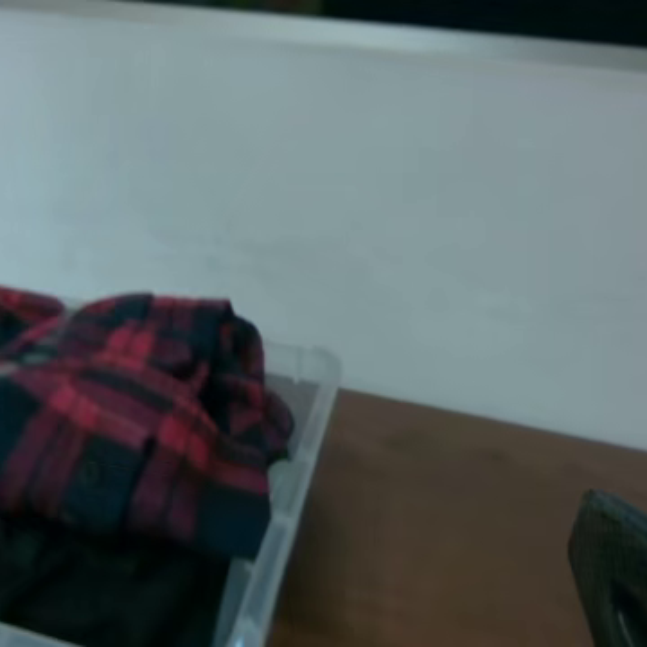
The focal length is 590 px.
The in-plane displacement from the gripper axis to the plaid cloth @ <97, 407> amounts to 7.9 cm to the left and 6.4 cm down.
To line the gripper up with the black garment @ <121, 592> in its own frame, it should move 7.3 cm to the left and 14.8 cm down.
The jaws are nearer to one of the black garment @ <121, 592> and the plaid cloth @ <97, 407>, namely the plaid cloth.
